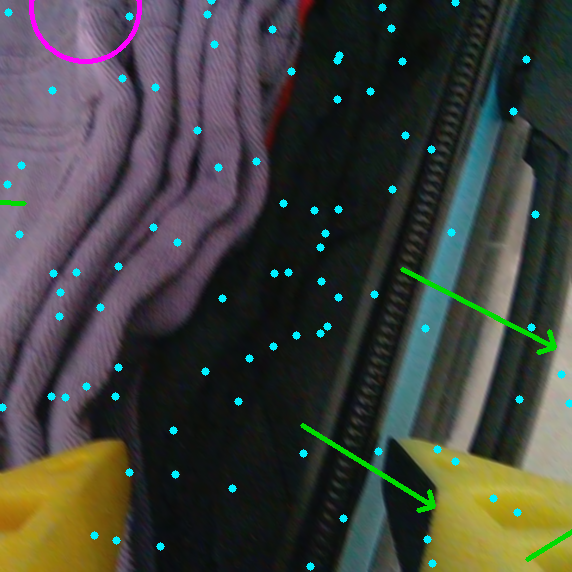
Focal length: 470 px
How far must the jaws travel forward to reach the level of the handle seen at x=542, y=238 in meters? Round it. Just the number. 0.02
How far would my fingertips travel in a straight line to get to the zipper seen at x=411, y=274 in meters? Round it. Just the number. 0.05
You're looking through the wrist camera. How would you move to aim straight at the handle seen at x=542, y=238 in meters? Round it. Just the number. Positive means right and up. 0.06, 0.04
